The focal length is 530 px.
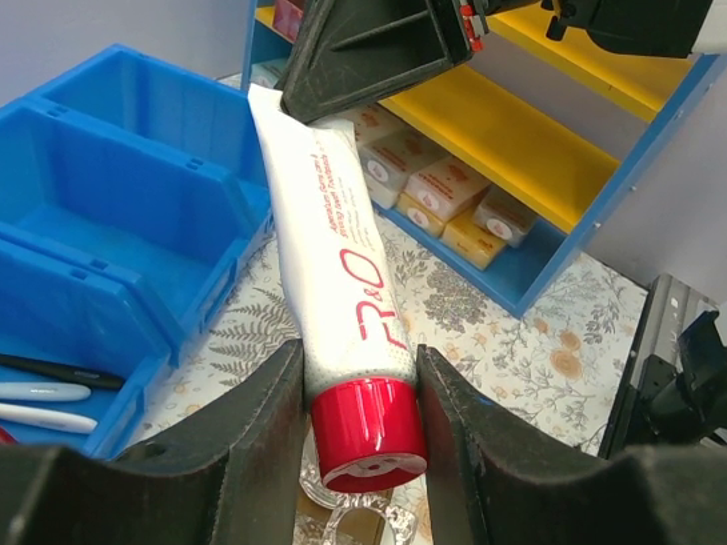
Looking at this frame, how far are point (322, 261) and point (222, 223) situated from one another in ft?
1.256

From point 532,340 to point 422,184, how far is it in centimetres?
22.9

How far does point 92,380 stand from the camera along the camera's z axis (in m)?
0.418

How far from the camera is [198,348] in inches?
18.86

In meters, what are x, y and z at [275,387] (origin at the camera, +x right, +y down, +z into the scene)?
(-0.018, 0.023, 0.105)

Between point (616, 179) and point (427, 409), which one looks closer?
point (427, 409)

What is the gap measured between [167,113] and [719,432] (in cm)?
71.4

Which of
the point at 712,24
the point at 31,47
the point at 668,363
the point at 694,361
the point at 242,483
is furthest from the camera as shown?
the point at 668,363

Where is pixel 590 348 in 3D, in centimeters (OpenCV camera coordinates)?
(27.4, 9.2, 62.4)

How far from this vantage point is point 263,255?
0.583m

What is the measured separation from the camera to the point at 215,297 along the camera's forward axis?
474 mm

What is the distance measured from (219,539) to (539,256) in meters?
0.684

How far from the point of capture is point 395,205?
0.683 meters

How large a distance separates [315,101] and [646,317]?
2.105 feet

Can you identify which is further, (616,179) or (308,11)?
(616,179)

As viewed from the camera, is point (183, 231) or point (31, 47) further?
point (31, 47)

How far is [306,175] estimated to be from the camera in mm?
172

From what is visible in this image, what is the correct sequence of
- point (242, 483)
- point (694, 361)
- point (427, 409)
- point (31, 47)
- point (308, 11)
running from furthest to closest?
point (31, 47), point (694, 361), point (308, 11), point (427, 409), point (242, 483)

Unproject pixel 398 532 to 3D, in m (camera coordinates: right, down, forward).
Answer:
(0.021, 0.154, 0.304)

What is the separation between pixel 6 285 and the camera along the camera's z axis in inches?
15.17

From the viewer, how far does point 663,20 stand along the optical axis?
0.273m

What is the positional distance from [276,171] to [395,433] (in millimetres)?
97

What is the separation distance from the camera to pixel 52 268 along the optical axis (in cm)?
36.2
